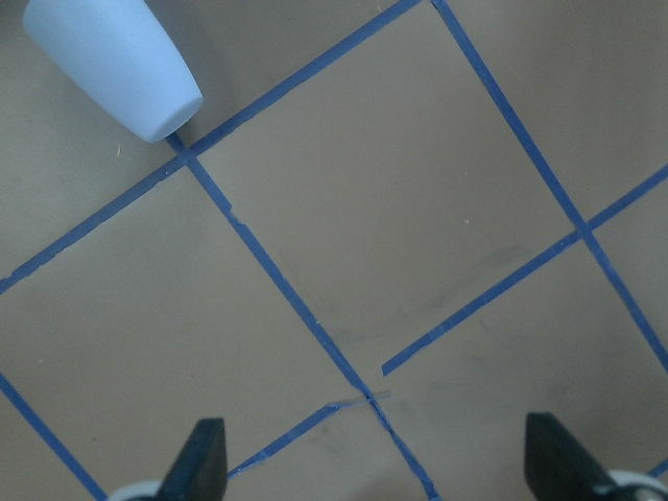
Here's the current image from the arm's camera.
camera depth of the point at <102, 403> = 41 centimeters
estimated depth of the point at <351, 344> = 42 centimeters
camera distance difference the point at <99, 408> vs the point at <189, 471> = 30 centimeters
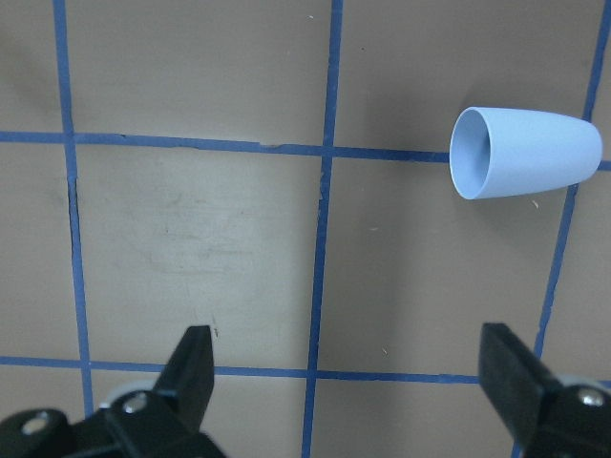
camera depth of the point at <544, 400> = 11 centimeters
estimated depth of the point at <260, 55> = 40 centimeters
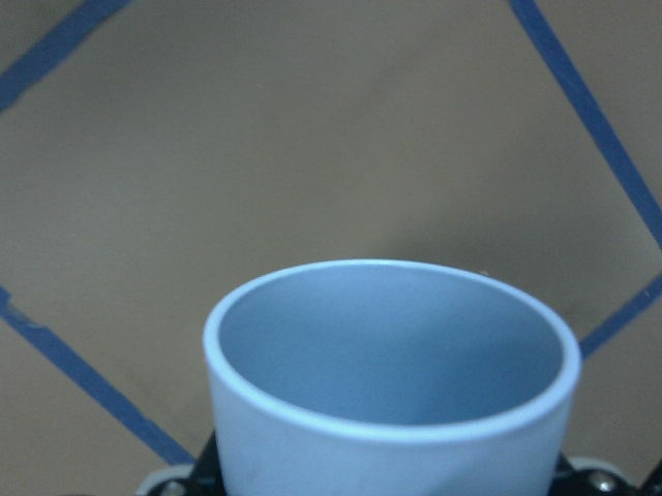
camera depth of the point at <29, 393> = 20 centimeters
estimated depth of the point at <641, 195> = 22 centimeters
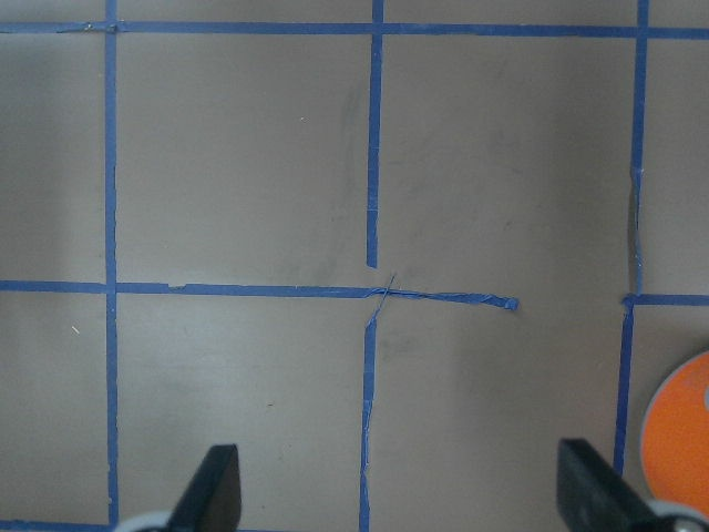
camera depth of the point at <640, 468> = 49 centimeters
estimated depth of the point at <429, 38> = 46 centimeters
